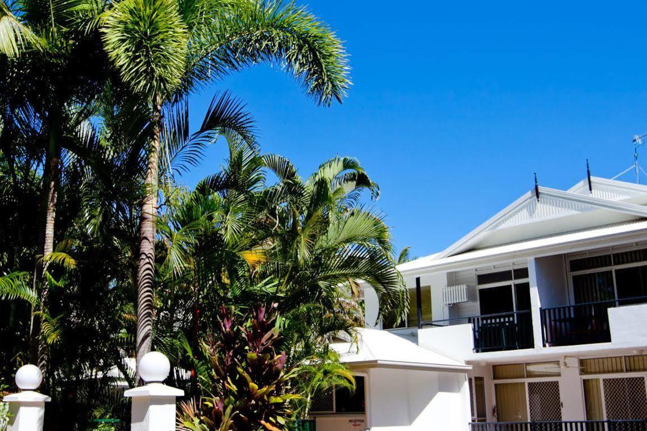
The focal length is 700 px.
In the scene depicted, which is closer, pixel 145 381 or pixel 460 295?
pixel 145 381

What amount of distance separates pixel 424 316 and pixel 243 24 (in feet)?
42.6

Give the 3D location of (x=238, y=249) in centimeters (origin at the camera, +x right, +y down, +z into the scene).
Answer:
(-147, 59, 1205)

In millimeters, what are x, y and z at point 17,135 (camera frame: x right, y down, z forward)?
(-5007, -1303, 11503)

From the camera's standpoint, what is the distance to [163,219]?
1166cm

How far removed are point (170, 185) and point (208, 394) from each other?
3.67 m

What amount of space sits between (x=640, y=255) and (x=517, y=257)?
3.09m

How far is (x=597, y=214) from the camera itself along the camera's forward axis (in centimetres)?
1862

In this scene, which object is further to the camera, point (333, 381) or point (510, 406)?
point (510, 406)

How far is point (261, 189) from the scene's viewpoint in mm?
15315

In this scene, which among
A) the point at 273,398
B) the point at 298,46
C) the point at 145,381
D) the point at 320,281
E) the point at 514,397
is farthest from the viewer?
the point at 514,397

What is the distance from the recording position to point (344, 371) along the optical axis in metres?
12.3

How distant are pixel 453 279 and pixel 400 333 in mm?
2245

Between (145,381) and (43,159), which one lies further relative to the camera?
(43,159)

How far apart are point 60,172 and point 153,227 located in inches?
101

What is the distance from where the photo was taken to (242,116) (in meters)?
12.0

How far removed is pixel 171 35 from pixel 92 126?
338 centimetres

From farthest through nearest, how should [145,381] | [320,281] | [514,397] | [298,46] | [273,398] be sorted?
[514,397] > [320,281] > [298,46] > [273,398] > [145,381]

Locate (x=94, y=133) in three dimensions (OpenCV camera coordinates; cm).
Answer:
(-404, -145, 1241)

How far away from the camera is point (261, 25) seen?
11.2 metres

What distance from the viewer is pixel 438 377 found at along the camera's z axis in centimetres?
1732

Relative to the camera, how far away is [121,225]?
11.8 meters

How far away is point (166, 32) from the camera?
9835 millimetres
